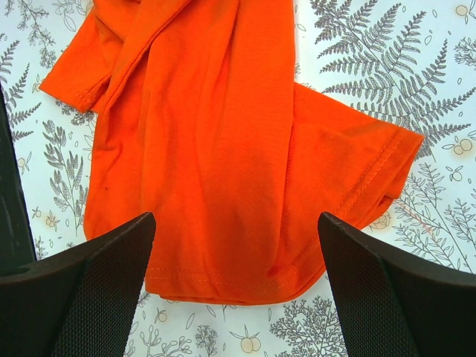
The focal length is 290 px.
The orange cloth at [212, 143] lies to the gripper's left.
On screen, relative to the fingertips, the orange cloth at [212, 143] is higher.
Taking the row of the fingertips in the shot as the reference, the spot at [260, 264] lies below it.
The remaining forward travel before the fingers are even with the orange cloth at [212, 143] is 8.2cm.
